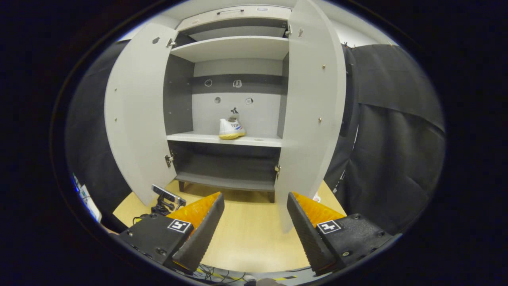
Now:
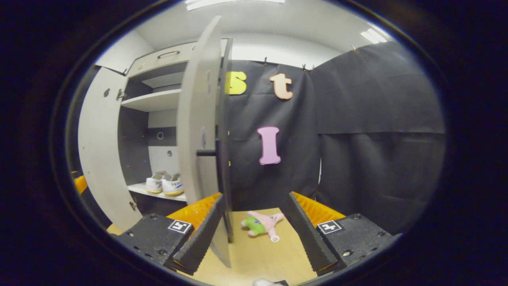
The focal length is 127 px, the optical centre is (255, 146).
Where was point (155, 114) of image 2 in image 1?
[201, 65]
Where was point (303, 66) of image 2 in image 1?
[345, 43]
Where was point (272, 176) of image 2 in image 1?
hidden
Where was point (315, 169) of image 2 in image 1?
[351, 136]
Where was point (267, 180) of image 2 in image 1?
hidden
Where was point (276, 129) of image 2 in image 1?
hidden
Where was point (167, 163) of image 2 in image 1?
[213, 109]
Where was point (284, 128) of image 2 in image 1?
hidden
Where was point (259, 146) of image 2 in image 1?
hidden
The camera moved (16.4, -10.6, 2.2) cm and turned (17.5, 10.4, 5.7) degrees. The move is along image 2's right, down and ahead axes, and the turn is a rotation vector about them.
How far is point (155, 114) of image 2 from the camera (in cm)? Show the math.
Match in image 1: (201, 65)
Lens distortion: too large to triangulate
Depth: about 55.6 cm
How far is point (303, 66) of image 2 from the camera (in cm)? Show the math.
Match in image 1: (345, 43)
Lens distortion: too large to triangulate
Depth: about 94.5 cm
